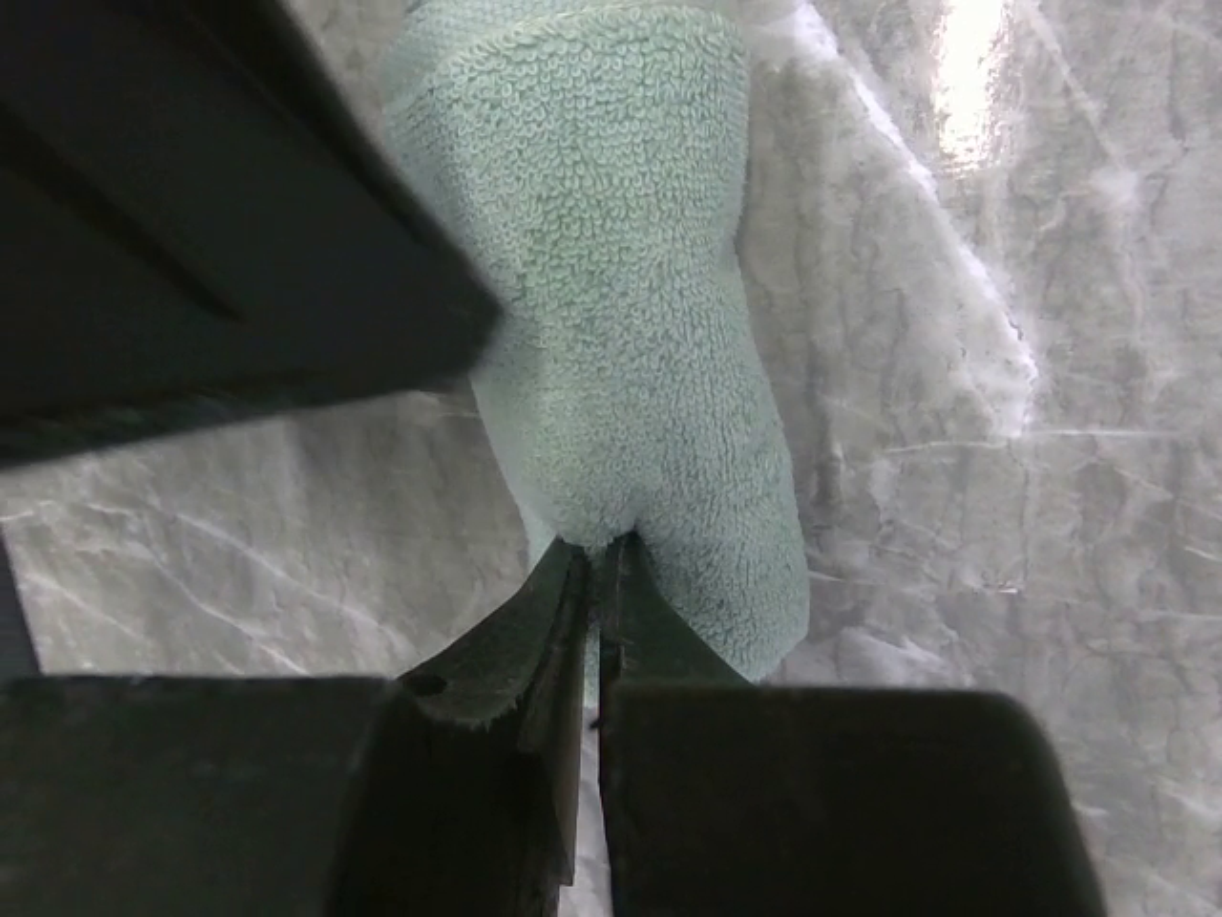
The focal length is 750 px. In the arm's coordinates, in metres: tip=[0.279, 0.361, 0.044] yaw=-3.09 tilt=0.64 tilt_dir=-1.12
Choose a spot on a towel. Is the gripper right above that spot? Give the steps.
Towel: at (566, 132)
Spot straight below the gripper: (644, 493)
Error right in the image ≈ 0.000 m
Error up in the image ≈ 0.075 m
Image right, in the arm's axes = (cos(yaw), sin(yaw)) = (cos(-3.09), sin(-3.09)) = (-0.999, -0.052)
Image up, in the arm's axes = (-sin(yaw), cos(yaw)) = (0.052, -0.999)
Move = error right · image right + error up · image up = 0.000 · (-0.999, -0.052) + 0.075 · (0.052, -0.999) = (0.004, -0.075) m
New position = tip + move = (0.279, 0.361) + (0.004, -0.075) = (0.283, 0.286) m
Distance to move = √(0.004² + (-0.075)²) = 0.075 m
Lined up (within 0.02 m)? 0.075 ≥ 0.02, so no
